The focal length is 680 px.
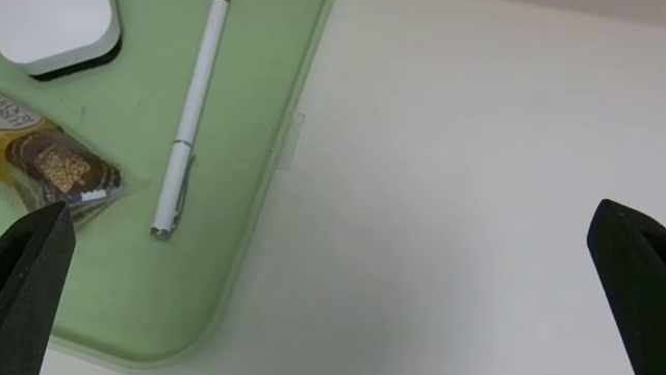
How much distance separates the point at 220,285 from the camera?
298 mm

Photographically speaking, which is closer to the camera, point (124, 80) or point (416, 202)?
point (416, 202)

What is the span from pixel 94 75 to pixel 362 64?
0.14 m

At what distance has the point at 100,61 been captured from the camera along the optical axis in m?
0.35

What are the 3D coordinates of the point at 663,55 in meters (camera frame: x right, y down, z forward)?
(0.151, -0.060, 0.332)

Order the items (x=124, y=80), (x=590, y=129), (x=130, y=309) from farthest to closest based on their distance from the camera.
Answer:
(x=124, y=80) → (x=590, y=129) → (x=130, y=309)

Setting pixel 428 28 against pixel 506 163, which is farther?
pixel 428 28

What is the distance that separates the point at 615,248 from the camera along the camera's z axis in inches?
4.42

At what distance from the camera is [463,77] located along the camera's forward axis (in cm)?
33.4

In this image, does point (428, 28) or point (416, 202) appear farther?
point (428, 28)

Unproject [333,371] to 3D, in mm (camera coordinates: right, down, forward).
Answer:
(0, 78, 282)

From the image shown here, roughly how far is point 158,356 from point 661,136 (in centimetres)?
24.3

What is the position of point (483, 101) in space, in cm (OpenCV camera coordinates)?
(6.9, -3.9, 32.8)

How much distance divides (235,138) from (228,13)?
73 millimetres

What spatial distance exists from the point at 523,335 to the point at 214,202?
0.15 metres

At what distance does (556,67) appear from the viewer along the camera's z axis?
1.093 ft

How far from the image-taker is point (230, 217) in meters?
0.31

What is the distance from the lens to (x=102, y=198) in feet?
0.98

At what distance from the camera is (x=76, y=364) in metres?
0.29

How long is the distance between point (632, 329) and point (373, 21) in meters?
0.27

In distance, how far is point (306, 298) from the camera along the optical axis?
0.30 m

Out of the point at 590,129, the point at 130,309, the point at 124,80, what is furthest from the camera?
the point at 124,80

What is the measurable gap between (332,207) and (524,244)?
8.5 centimetres
